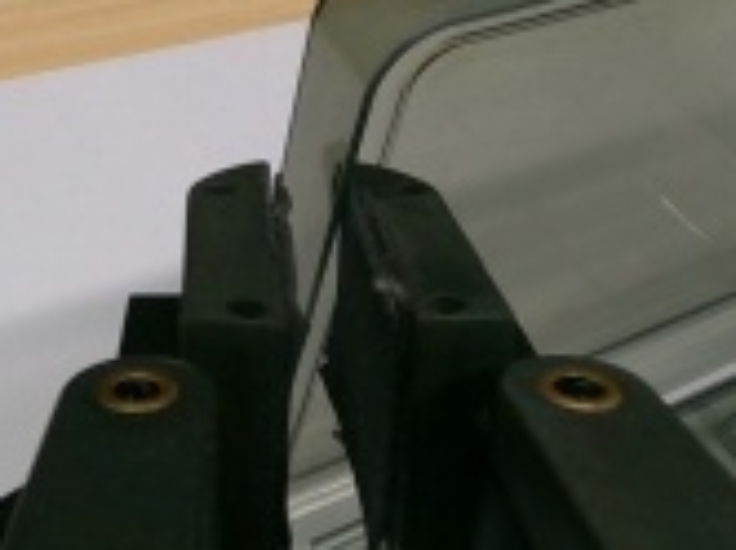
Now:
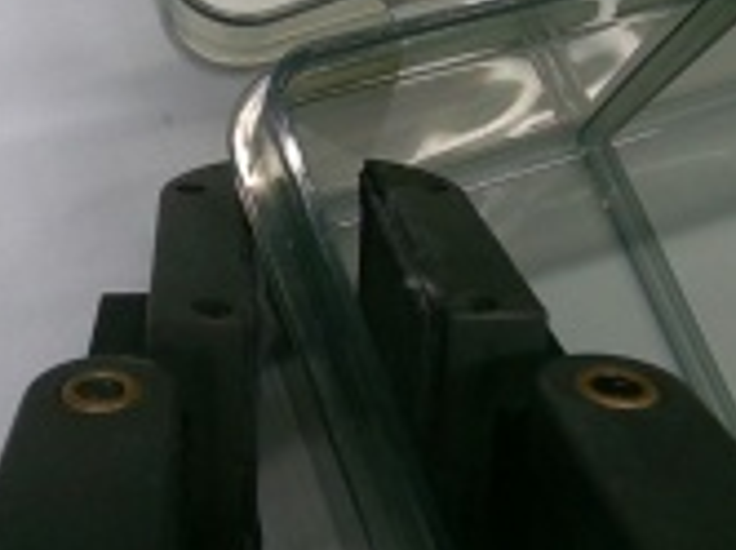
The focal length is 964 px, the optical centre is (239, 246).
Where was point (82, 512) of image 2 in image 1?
on the gripper
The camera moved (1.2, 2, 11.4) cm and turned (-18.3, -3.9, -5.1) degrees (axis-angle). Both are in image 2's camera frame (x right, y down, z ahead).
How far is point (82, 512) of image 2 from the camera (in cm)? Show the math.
Same point in image 1: it moves with the camera, so can't triangulate
Depth ≈ 6.0 cm
